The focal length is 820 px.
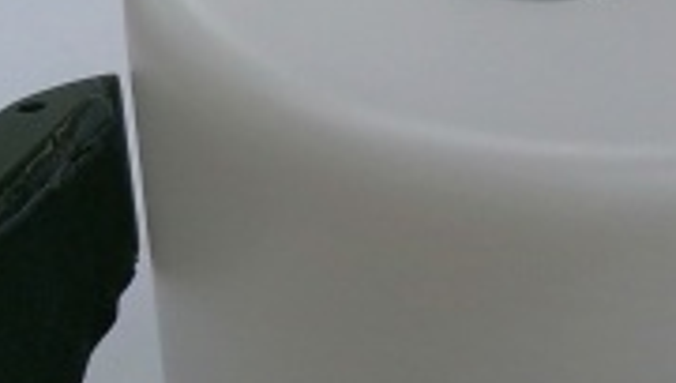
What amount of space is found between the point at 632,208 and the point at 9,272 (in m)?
0.054

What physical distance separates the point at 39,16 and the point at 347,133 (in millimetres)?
281

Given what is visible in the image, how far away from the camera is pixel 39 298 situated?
3.19 inches

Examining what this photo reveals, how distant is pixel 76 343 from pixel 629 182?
0.203ft

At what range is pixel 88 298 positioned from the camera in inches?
3.57

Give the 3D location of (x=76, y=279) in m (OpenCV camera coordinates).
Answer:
(-0.027, 0.009, 0.088)

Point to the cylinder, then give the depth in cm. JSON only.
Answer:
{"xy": [497, 253], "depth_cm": 5.2}

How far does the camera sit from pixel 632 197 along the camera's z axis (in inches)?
1.97

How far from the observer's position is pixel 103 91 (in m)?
0.096

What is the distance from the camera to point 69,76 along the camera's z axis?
0.274 metres

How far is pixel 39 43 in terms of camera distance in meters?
0.290

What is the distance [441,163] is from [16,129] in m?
0.055

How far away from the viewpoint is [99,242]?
0.092 m

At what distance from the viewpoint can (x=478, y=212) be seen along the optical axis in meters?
0.051

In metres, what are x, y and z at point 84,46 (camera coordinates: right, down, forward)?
(-0.089, -0.051, 0.290)
